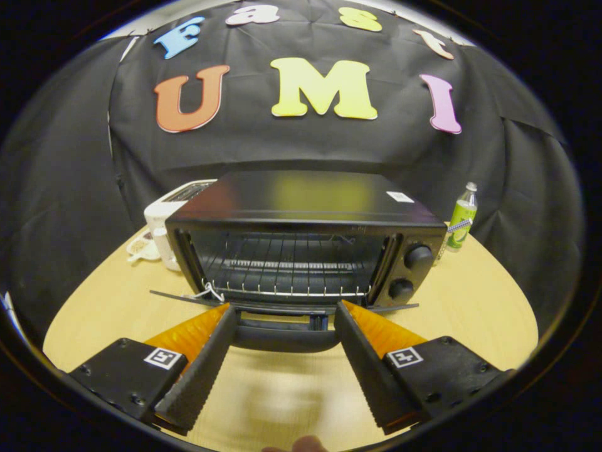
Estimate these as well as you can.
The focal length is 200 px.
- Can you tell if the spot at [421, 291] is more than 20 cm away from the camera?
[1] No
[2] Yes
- 2
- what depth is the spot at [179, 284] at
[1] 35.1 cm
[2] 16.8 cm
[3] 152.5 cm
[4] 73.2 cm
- 1
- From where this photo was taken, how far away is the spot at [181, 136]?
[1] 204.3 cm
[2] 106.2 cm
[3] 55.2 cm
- 3
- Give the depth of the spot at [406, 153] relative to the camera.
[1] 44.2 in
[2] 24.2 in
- 2
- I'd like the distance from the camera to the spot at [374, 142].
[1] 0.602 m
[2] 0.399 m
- 1
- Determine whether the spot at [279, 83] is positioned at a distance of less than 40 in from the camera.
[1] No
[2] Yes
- 2
